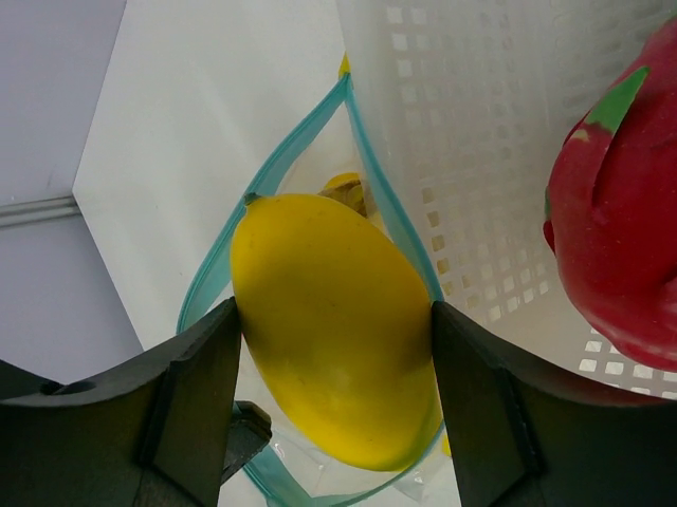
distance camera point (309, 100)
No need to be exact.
The camera is separated from point (309, 100) by 32 centimeters.
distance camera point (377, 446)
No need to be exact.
The camera is separated from point (377, 446) by 14 centimeters.
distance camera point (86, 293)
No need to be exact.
The camera is separated from point (86, 293) by 73 centimeters.
